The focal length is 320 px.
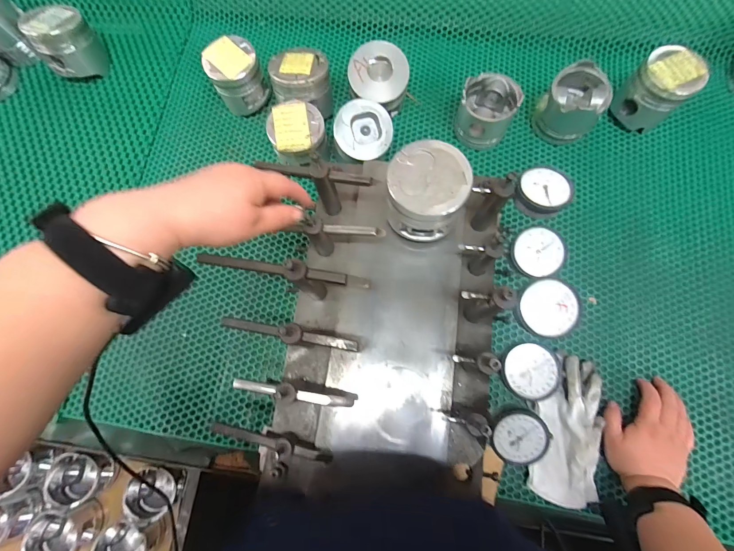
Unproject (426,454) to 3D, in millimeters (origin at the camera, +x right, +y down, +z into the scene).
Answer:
(67, 200, 358)

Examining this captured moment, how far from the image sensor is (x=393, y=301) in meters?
0.406

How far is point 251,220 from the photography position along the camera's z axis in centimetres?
26.6

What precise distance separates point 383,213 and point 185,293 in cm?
37.5

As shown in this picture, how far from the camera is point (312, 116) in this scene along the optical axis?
51.8 centimetres

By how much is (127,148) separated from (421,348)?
0.686 meters

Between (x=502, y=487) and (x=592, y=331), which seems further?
(x=592, y=331)

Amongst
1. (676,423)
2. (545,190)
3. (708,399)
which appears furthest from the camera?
(708,399)

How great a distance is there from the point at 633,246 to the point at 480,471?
0.489 metres

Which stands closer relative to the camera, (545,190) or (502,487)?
(545,190)

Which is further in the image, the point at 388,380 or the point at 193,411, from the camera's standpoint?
the point at 193,411

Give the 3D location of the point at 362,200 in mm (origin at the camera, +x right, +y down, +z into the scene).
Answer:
(-6, -104, 441)

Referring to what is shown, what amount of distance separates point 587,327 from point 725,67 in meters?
0.651

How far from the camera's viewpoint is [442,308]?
0.400 m

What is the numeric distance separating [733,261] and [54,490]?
1.344 meters

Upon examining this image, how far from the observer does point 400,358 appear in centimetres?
38.8

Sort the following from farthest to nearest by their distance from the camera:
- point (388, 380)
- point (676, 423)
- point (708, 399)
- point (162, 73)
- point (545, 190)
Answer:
1. point (162, 73)
2. point (708, 399)
3. point (676, 423)
4. point (388, 380)
5. point (545, 190)

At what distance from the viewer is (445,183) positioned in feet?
1.110

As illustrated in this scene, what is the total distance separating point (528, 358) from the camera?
309 millimetres

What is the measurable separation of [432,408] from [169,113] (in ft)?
2.407

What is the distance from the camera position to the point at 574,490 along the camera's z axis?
46.0 cm

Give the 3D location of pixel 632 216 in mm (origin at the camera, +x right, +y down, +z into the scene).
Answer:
(487, -109, 585)

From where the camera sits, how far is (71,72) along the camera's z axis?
65.0cm
